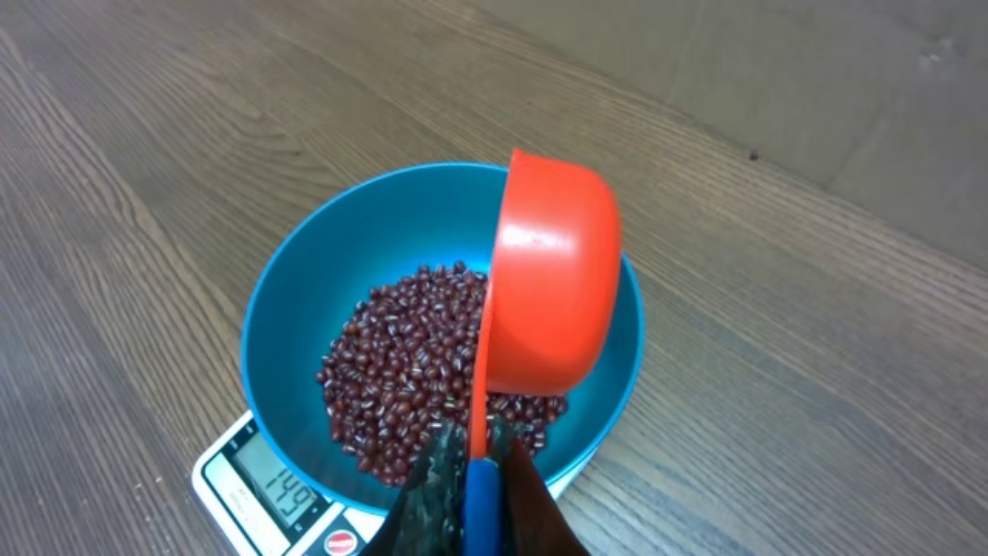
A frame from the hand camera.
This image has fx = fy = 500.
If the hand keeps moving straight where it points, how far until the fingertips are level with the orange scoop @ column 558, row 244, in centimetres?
~3.5 centimetres.

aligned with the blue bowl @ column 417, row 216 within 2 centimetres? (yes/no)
No.

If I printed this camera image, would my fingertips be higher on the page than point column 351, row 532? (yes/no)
Yes.

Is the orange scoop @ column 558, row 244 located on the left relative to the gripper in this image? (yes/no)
No.

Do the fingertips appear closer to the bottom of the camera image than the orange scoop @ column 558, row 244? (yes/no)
Yes.

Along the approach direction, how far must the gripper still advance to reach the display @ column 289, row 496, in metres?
~0.110 metres.

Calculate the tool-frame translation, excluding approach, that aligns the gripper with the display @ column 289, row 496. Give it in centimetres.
10.2 centimetres left; 13.5 centimetres down.

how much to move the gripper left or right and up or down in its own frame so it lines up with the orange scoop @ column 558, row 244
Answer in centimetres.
1.5 centimetres right; 3.0 centimetres up.

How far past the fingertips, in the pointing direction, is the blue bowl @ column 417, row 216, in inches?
~7.5 inches.

